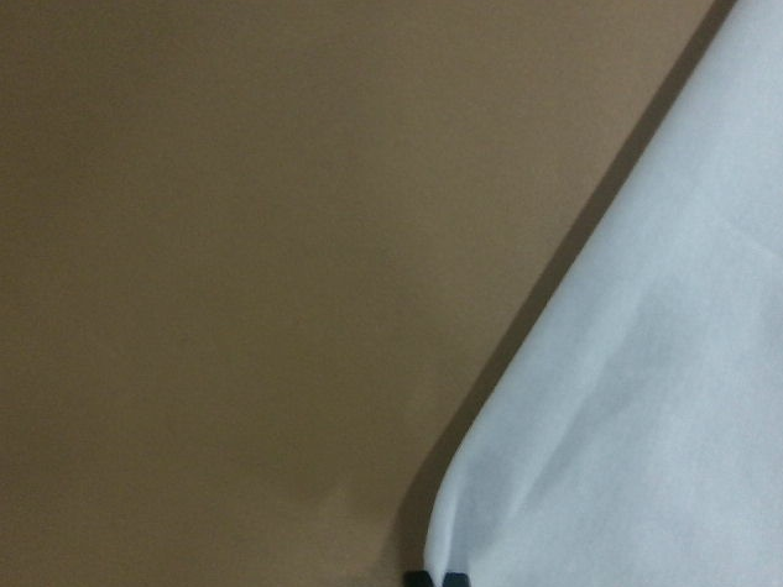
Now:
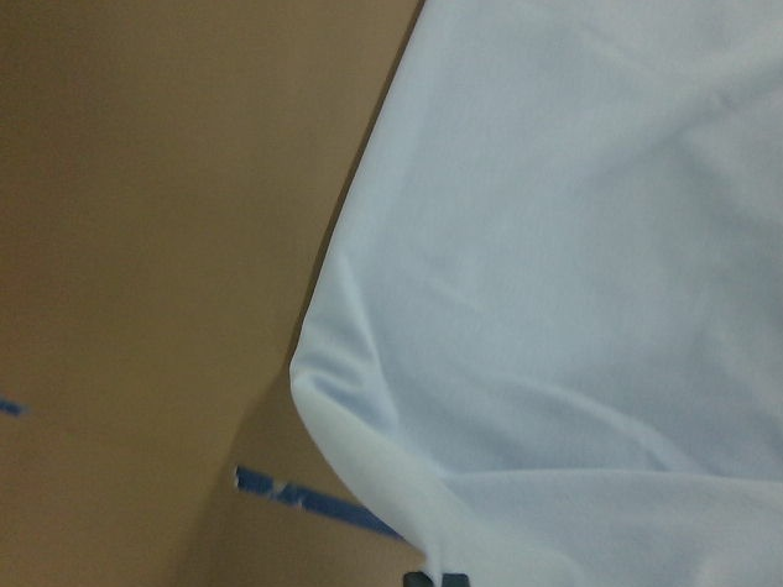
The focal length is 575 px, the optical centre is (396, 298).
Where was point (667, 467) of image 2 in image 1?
out of view
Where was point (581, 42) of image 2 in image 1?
out of view
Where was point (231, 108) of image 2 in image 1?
out of view
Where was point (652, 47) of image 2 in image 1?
out of view
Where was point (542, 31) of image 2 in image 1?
out of view
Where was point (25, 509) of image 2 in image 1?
out of view
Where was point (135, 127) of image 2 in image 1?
out of view
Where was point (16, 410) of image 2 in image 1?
out of view
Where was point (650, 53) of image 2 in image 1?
out of view
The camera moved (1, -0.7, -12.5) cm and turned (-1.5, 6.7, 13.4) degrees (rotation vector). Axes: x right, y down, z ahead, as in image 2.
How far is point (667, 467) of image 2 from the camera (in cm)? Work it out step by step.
In image 1: out of view, so can't triangulate
Depth by eye ≈ 30.6 cm
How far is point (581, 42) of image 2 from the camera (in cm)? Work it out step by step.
In image 1: out of view, so can't triangulate
Depth by eye ≈ 31.3 cm
